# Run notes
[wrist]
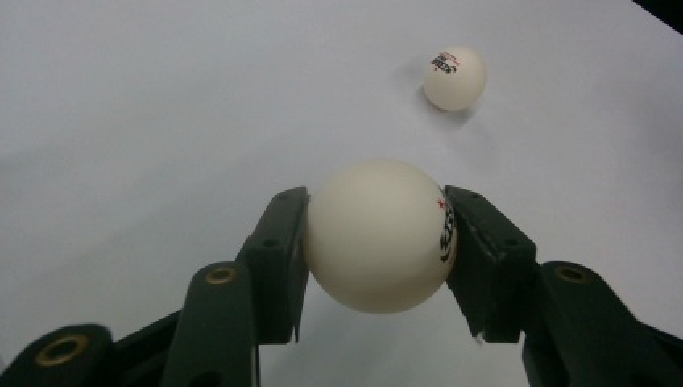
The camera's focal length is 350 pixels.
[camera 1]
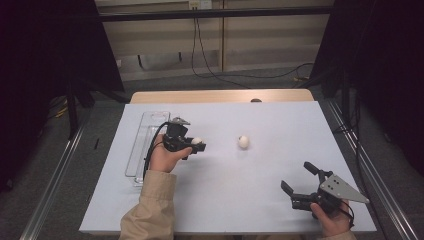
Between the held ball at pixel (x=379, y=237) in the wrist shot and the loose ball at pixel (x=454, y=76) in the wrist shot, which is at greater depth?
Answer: loose ball
